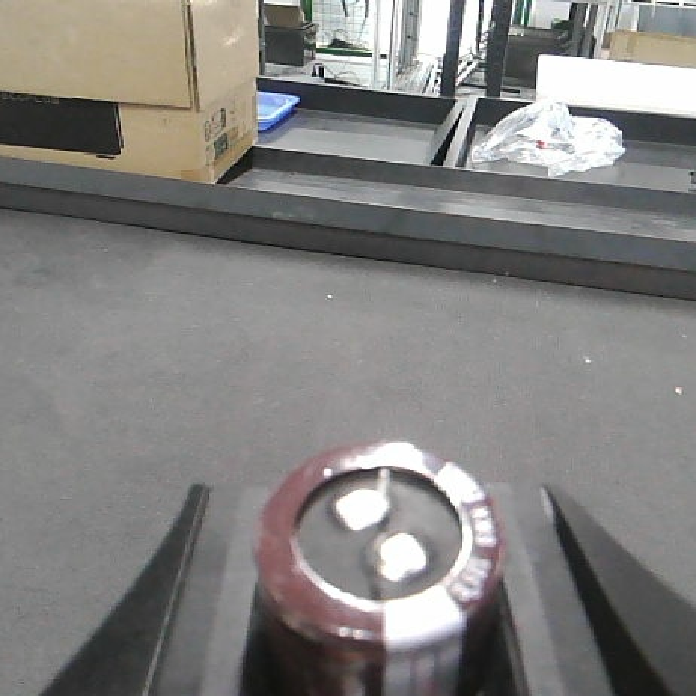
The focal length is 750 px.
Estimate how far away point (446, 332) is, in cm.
84.5
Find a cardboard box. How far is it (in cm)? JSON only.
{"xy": [58, 68], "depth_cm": 94.9}
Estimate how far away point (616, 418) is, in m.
0.728
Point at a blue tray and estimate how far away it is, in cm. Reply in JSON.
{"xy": [276, 109], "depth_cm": 182.0}
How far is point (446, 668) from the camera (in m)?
0.083
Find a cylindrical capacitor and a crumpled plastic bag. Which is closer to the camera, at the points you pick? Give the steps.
Cylindrical capacitor: pixel (381, 580), depth ≈ 8.4 cm
Crumpled plastic bag: pixel (547, 136), depth ≈ 151.6 cm
Depths: 8.4 < 151.6
Closer: cylindrical capacitor
